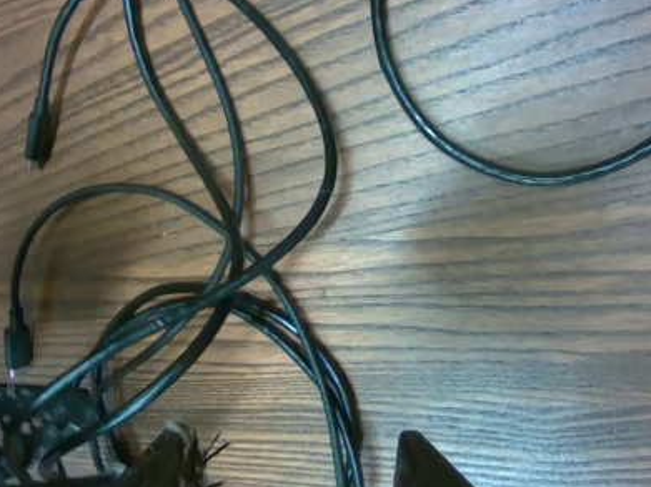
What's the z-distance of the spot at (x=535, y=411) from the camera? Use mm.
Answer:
approx. 207 millimeters
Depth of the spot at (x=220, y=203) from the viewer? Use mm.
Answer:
approx. 230 millimeters
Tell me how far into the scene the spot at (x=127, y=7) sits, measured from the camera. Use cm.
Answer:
approx. 22.6 centimeters
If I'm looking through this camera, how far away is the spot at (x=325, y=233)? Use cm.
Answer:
approx. 22.1 centimeters
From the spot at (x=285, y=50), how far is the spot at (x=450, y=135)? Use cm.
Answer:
approx. 7.1 centimeters
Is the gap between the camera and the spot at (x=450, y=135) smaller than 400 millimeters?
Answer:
yes
